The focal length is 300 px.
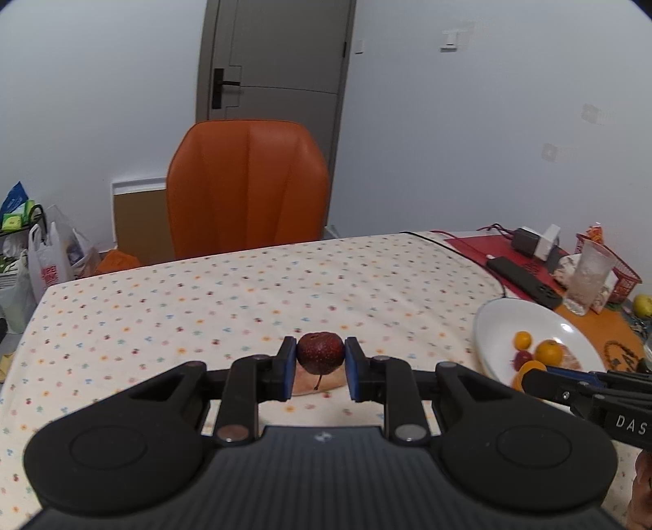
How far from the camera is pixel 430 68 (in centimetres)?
103.4

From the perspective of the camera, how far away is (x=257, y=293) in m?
0.373

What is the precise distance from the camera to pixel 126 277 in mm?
364

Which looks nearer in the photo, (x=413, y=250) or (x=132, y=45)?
(x=413, y=250)

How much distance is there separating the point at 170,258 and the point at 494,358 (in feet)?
5.571

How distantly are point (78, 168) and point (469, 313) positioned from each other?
1884 millimetres

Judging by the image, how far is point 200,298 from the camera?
0.350m

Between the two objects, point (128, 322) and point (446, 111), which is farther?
point (446, 111)

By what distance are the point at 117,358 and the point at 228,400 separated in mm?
260

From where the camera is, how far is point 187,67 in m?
1.233

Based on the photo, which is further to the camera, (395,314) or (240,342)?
(395,314)

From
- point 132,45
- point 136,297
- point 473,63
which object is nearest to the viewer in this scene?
point 136,297

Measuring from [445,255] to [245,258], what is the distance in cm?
34.9

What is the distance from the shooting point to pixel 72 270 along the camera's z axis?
1.176 meters

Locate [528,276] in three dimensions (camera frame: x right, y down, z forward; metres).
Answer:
(0.398, 0.008, 0.487)

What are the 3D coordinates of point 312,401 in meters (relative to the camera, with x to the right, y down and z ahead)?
(-0.009, 0.113, 0.248)

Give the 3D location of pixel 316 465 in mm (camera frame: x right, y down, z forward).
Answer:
(-1, 37, 50)

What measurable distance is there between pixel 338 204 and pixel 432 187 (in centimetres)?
84.8

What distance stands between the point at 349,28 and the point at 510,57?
1.174 metres

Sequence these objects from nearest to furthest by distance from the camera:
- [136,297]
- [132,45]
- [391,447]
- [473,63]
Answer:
[391,447] → [136,297] → [473,63] → [132,45]

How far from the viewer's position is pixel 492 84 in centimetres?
79.9

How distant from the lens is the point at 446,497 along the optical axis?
0.039 metres

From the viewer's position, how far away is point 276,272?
41.7cm
